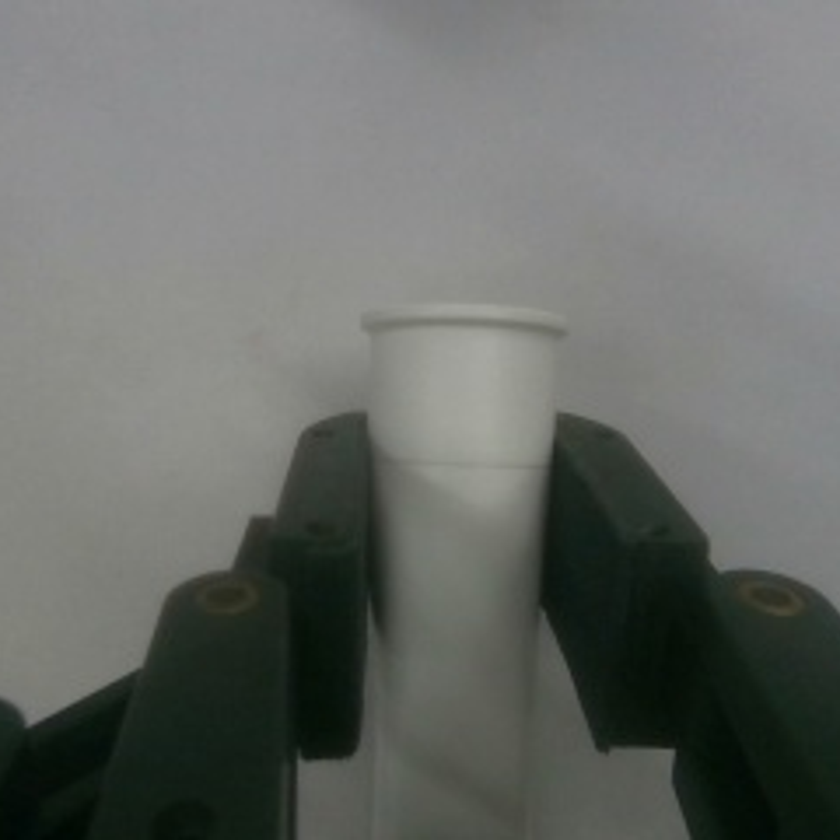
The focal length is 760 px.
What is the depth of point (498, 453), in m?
0.08
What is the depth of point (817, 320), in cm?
12.5
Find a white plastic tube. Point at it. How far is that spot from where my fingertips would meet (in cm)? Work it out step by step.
Where the fingertips would meet: pixel (447, 479), depth ≈ 11.2 cm
White plastic tube: pixel (463, 358), depth ≈ 7.6 cm
Ahead = object depth − fingertip depth = 7.6 − 11.2 = -3.6 cm
Right of the fingertips ≈ -0.1 cm
Down from the fingertips ≈ -1.5 cm
Total distance = √(ahead² + right² + down²) = √((-3.6)² + (-0.1)² + (-1.5)²) = 3.9 cm
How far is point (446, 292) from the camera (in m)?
0.13
